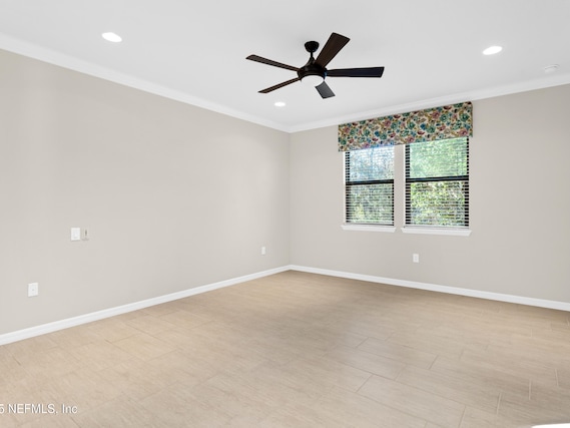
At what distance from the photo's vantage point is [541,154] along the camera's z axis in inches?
151

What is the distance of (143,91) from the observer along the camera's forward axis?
391 centimetres

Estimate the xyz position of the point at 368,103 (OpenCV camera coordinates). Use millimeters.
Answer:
(1195, -1584, 4718)

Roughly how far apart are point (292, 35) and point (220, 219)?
2804 millimetres

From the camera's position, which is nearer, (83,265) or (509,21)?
(509,21)

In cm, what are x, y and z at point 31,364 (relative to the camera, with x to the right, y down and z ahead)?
(-193, 114, 253)

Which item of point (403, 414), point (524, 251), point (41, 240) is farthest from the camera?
point (524, 251)

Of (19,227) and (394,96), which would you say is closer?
(19,227)

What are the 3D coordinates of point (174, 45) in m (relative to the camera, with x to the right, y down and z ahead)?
(-1.01, -1.54, 3.02)

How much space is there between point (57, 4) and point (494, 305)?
520cm

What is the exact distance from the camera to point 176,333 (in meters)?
3.15

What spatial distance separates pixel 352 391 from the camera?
2.14 m

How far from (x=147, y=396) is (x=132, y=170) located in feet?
8.38

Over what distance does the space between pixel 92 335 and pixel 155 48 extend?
108 inches

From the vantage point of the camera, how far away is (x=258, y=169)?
18.2 ft

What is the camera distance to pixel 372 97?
444 cm

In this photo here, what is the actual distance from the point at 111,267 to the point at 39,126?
1.55 meters

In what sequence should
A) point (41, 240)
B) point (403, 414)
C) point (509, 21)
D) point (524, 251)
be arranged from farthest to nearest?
point (524, 251)
point (41, 240)
point (509, 21)
point (403, 414)

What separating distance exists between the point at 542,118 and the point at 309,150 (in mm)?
3323

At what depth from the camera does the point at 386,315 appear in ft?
11.9

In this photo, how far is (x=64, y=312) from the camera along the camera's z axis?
328 centimetres

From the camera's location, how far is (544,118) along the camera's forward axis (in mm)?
3817

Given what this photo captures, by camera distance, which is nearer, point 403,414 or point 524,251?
point 403,414
